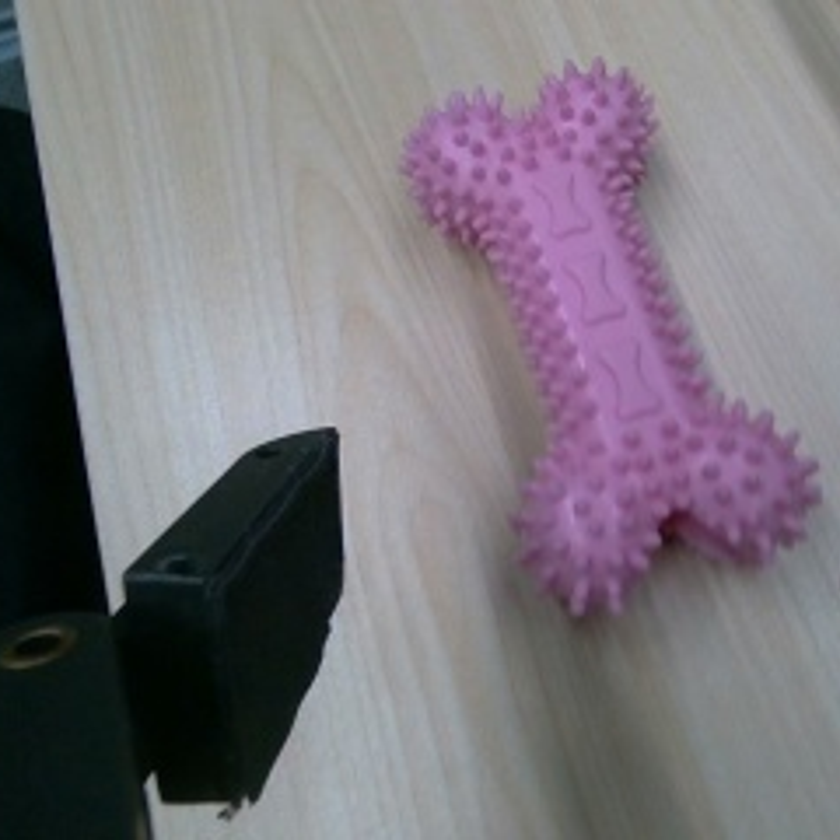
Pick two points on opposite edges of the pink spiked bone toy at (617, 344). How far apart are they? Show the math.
Real span ≈ 10.0 cm
Opposite edges: (541, 95), (675, 534)
Apparent span = sqrt((675 - 541)^2 + (534 - 95)^2) = 459 px
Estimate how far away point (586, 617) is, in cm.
15.8
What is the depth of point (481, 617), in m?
0.16
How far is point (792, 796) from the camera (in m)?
0.15
